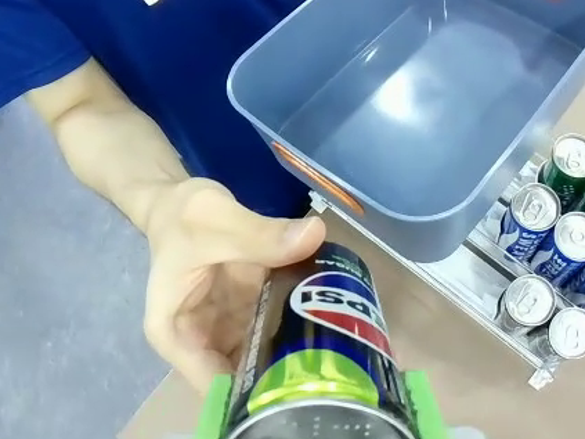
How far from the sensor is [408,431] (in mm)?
104

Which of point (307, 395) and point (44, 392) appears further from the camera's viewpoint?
point (44, 392)

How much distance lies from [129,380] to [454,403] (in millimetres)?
1358

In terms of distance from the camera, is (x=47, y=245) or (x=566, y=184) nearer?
(x=566, y=184)

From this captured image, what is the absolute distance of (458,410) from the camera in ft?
1.790

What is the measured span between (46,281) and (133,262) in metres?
0.427

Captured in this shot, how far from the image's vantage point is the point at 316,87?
0.434m

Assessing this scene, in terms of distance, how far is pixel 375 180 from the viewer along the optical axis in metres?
0.396

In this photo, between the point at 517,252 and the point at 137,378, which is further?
the point at 137,378

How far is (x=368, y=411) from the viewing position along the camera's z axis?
103mm

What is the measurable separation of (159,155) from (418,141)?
205 mm

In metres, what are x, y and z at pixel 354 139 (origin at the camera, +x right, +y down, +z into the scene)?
(0.052, -0.068, 0.415)

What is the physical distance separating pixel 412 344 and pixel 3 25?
1.815 feet

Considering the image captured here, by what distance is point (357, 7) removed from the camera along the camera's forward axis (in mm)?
401

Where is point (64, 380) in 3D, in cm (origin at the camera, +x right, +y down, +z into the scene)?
(-86.6, 59.0, 167.7)

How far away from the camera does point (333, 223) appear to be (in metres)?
0.660

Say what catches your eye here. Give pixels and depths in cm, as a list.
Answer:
- dispenser [486,287]: 57.7 cm
- tub [430,100]: 40.9 cm
- Pepsi can [322,391]: 10.7 cm

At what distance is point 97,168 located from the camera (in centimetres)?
36.3
